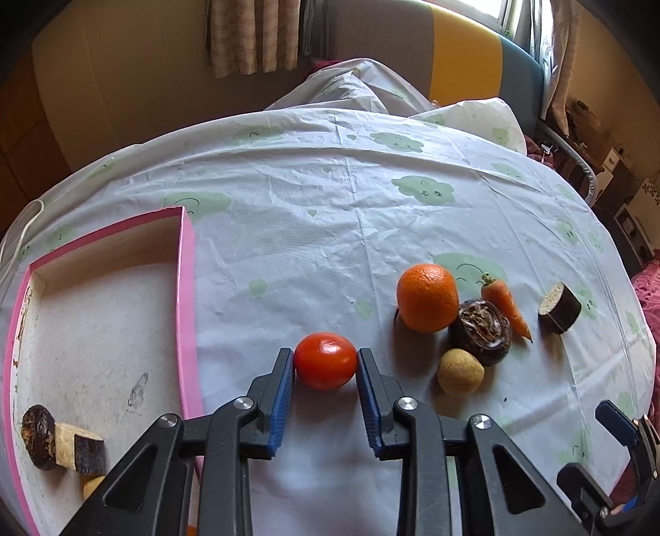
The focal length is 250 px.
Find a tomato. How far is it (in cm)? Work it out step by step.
Pixel: (325, 361)
Edges: (294, 358), (356, 364)
Apparent size = sqrt((356 - 294)^2 + (364 - 358)^2) = 62 px
Physical size: about 2.8 cm
Distance from the camera = focal length * physical size / apparent size = 250 * 2.8 / 62 = 11.3 cm
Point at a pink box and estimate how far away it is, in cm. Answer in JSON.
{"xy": [187, 289], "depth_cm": 12.7}
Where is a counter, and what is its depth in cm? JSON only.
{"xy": [330, 198], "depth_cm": 19.5}
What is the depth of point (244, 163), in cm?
21.4
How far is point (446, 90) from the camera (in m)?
0.67
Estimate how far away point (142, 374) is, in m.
0.11
